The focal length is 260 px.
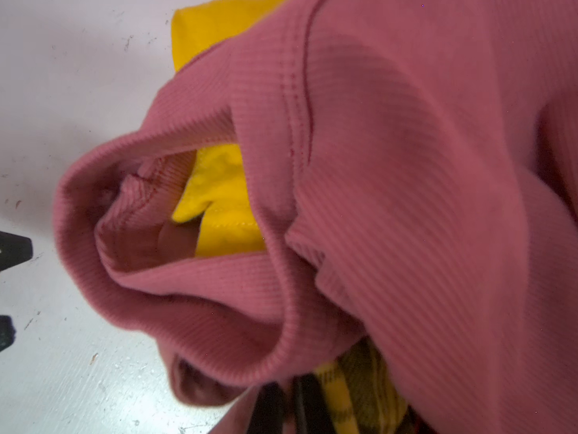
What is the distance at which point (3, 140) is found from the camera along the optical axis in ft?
0.92

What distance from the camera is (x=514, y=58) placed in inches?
3.09

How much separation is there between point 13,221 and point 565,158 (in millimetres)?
399

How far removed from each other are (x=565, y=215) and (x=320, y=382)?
0.291 feet

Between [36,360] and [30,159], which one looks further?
[30,159]

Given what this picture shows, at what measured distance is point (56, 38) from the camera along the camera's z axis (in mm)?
313

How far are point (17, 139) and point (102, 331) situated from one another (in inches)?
8.61

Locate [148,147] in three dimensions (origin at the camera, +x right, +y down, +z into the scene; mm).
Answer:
(-43, -20, 80)

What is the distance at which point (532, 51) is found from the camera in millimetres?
78

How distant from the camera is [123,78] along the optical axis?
0.30m

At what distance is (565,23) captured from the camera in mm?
76

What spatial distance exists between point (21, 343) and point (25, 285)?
0.05 metres

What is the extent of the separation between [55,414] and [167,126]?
27.8cm

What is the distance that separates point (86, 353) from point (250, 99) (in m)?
0.27

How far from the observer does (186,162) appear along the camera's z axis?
3.63 inches

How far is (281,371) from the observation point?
0.06 metres

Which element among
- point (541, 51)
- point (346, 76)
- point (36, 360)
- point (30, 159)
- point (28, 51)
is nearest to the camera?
point (346, 76)

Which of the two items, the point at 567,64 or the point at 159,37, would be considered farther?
the point at 159,37

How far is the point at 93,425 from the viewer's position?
21.7 centimetres

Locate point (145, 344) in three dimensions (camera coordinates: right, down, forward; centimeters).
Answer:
(-12.5, 10.4, 23.0)

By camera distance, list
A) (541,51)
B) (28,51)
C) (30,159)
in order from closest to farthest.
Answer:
(541,51) → (30,159) → (28,51)

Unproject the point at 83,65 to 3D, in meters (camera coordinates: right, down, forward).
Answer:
(-0.240, -0.165, 0.303)

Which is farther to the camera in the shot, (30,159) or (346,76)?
(30,159)
